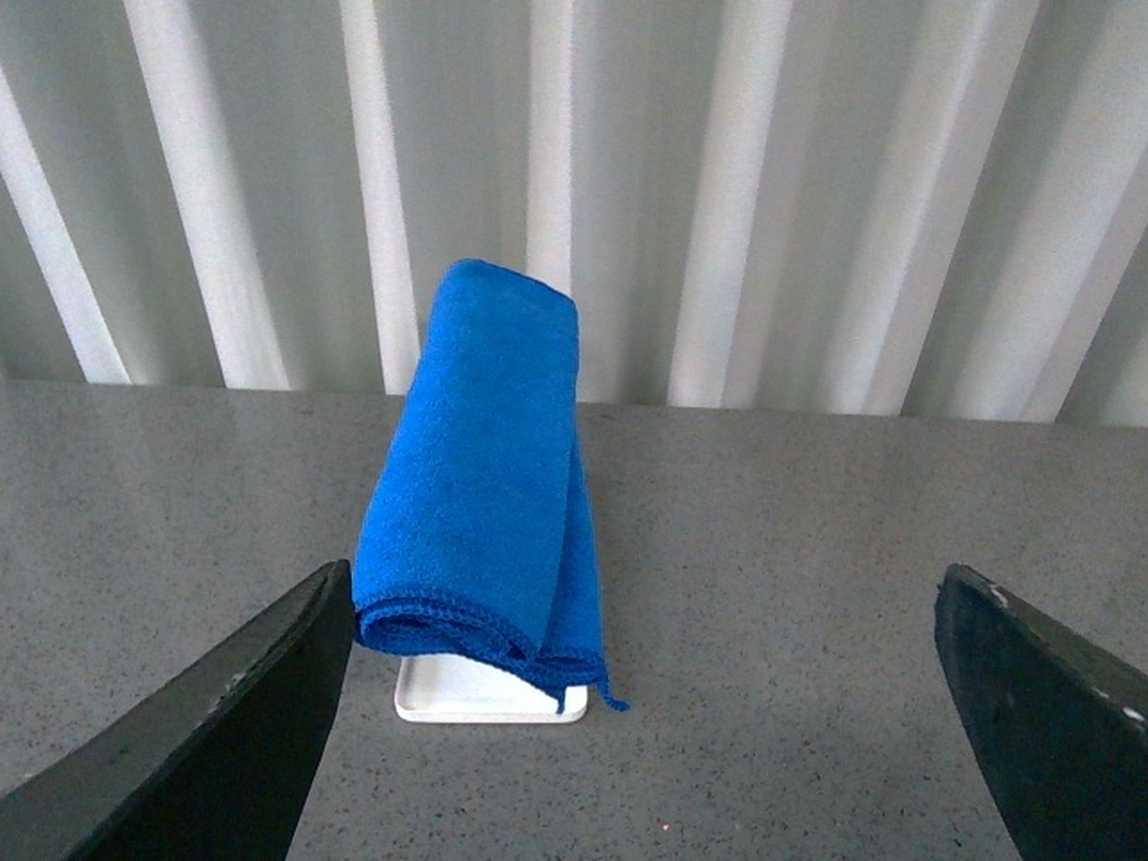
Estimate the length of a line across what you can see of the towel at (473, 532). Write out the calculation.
Physical size ≈ 27.2 cm
Opposite edges: (442, 279), (497, 723)
Apparent size = √((497 - 442)² + (723 - 279)²) = 447 px
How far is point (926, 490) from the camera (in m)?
0.61
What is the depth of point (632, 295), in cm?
66.8
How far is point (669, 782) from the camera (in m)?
0.37
